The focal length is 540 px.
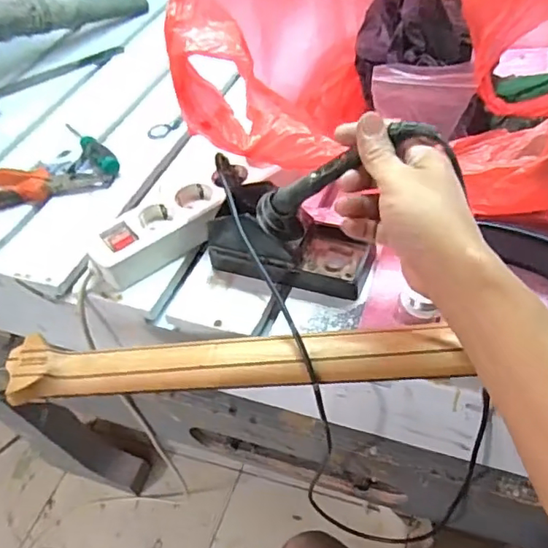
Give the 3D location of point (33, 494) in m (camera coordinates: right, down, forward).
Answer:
(-0.535, 0.501, 1.268)

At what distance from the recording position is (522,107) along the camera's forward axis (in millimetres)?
516

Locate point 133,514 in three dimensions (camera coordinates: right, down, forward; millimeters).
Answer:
(-305, 532, 1209)

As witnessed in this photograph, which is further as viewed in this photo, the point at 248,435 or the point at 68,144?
the point at 68,144

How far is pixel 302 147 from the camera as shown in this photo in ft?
1.56

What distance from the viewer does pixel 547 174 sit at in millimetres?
456

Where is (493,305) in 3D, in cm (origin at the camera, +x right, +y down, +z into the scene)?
(13.2, 1.9, 30.9)

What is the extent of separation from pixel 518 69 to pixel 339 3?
237 mm

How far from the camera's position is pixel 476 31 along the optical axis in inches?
19.85

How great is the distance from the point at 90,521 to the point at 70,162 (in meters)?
0.86

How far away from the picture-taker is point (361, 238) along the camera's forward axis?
419 mm

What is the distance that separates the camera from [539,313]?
0.971 ft

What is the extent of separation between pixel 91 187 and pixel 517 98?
477 mm

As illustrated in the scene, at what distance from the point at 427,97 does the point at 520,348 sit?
1.014 ft

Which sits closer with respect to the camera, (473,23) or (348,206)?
(348,206)

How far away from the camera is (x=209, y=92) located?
1.686ft

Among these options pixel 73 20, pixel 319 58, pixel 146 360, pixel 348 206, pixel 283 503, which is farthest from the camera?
pixel 283 503

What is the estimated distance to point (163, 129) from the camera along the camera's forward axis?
719 millimetres

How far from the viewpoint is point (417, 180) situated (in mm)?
340

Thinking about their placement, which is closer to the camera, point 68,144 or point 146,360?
point 146,360

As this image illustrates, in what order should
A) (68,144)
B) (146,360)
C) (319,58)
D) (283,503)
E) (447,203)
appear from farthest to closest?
1. (283,503)
2. (68,144)
3. (319,58)
4. (146,360)
5. (447,203)

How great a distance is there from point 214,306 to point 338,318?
0.12 meters

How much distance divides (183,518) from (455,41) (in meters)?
1.07
